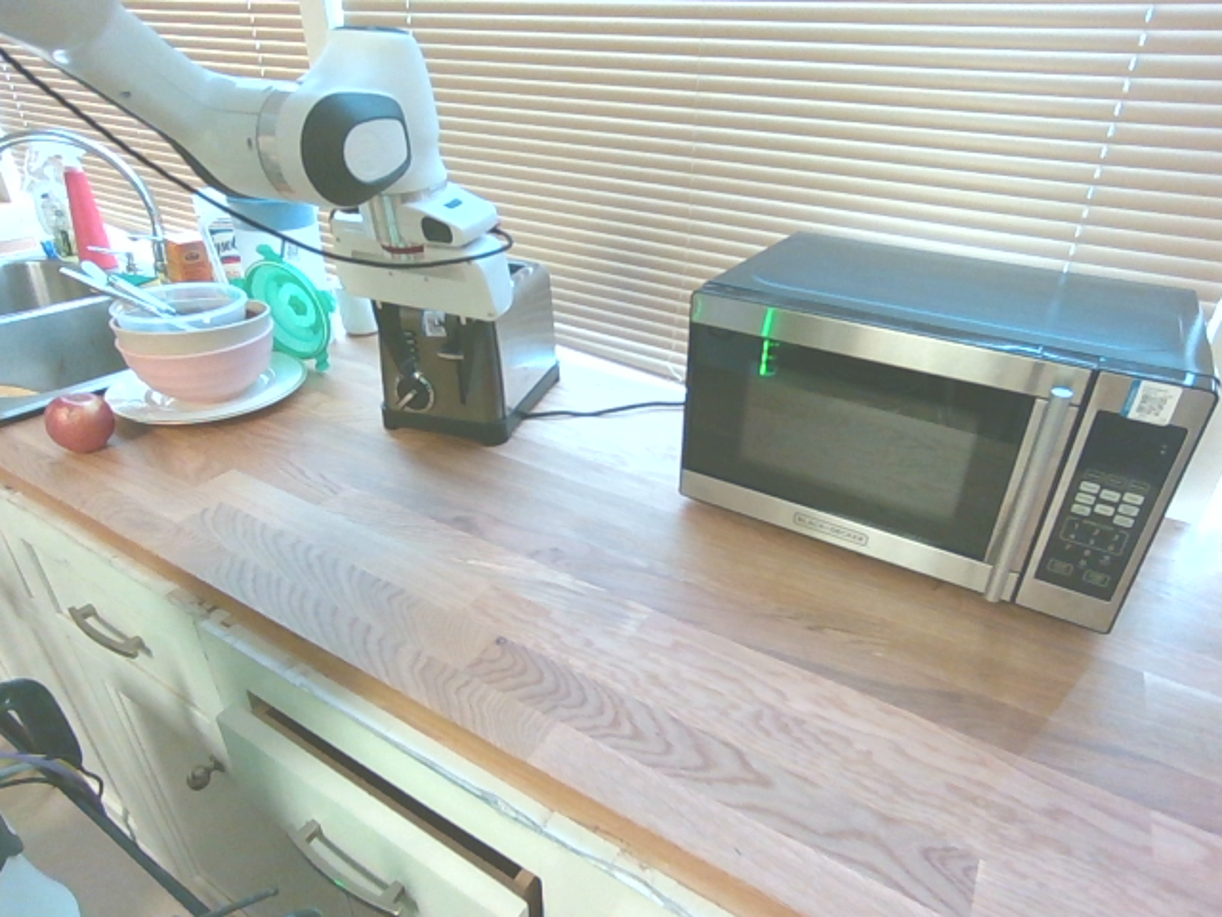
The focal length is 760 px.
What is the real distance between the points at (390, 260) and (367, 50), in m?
0.196
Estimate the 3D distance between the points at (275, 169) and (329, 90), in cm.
7.2
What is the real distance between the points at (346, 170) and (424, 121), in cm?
10.8
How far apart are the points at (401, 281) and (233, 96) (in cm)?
21.2
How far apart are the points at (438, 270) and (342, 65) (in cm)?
19.0
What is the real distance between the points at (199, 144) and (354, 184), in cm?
13.2
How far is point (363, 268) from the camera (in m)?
0.765
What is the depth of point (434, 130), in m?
0.667
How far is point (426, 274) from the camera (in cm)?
73.3
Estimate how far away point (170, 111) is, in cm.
57.5
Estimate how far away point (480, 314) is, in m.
0.728
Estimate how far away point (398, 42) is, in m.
0.614
